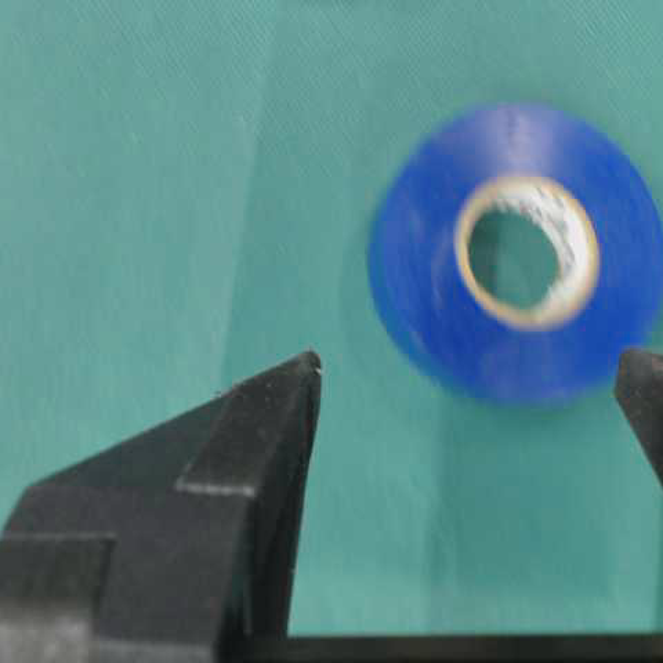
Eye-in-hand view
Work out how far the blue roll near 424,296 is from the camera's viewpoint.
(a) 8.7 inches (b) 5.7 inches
(a) 8.7 inches
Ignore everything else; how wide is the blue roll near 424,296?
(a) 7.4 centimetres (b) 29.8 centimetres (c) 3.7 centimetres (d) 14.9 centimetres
(a) 7.4 centimetres
